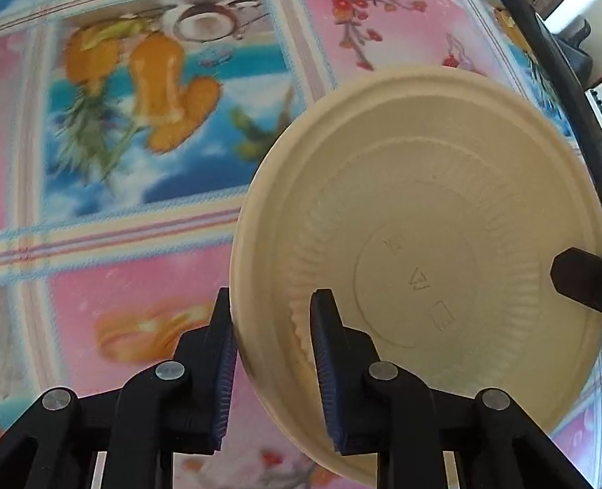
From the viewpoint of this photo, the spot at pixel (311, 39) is 17.5 cm away.
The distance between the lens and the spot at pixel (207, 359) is 8.4 cm.
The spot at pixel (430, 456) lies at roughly 5.6 cm from the camera.
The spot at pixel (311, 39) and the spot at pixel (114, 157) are 11.5 cm apart.
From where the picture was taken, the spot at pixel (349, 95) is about 11.6 cm away.
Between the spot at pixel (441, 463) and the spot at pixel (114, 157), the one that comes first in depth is the spot at pixel (441, 463).
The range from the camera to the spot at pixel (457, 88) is 12.4 cm.
